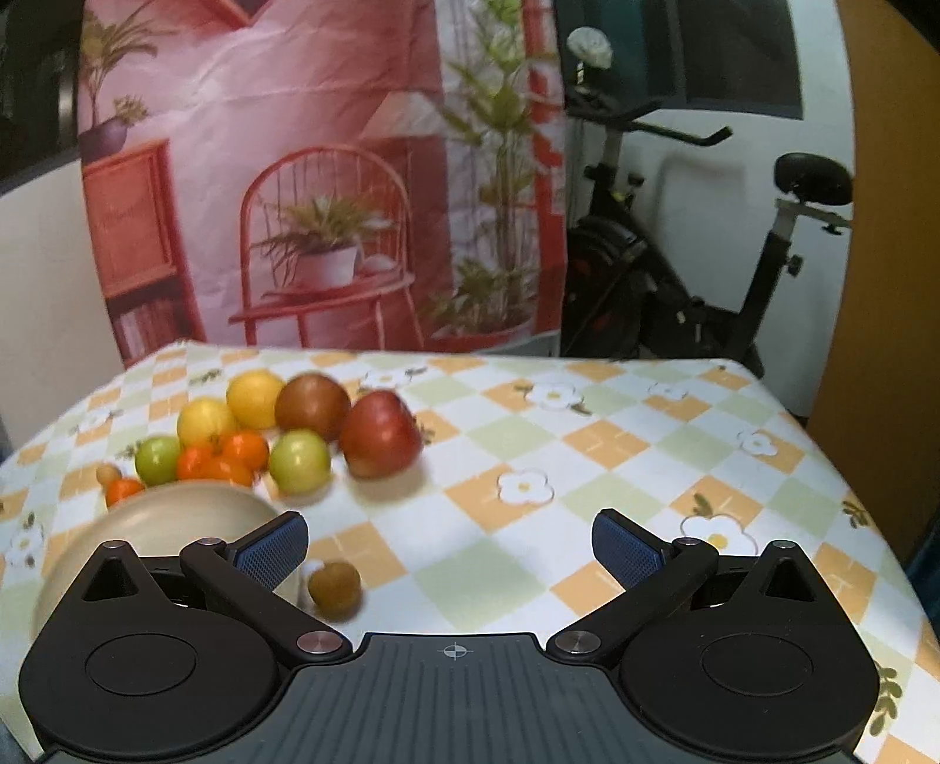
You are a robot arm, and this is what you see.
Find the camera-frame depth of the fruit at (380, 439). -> 29.2 centimeters.
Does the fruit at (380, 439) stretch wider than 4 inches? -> No.
